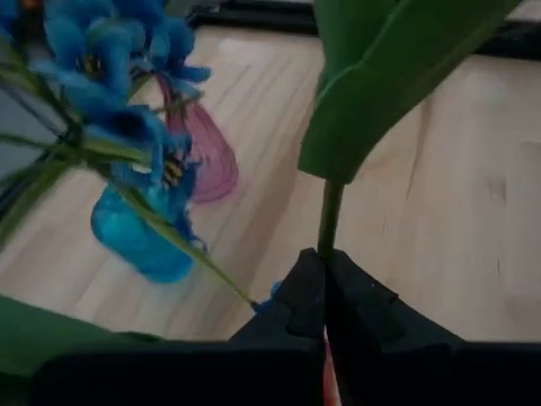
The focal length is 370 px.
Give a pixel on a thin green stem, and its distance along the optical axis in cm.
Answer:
(327, 230), 10.2 cm

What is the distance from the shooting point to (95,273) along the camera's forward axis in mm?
356

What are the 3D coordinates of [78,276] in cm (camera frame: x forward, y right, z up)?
(35.6, -18.2, -7.0)

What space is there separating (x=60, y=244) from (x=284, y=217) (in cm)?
23.1

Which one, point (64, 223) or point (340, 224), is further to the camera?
point (64, 223)

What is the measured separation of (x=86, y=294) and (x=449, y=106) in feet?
1.47

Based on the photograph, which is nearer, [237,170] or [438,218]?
[438,218]

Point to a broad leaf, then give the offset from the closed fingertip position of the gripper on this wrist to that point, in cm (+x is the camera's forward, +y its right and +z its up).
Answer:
[382, 78], offset (-2.8, 0.8, 4.8)

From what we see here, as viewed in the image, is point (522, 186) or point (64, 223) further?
point (64, 223)

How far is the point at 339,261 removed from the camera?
3.78 inches

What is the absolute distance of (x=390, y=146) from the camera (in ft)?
1.34

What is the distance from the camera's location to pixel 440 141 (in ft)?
1.32

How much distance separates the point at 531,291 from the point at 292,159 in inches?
10.27

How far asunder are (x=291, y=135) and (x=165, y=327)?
252 mm

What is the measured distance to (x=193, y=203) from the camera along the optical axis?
1.293 ft

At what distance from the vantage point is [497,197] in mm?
346

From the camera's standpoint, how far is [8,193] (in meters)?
0.42

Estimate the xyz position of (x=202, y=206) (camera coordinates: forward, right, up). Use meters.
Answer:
(0.390, -0.071, -0.004)

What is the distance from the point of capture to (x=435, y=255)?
0.32 meters
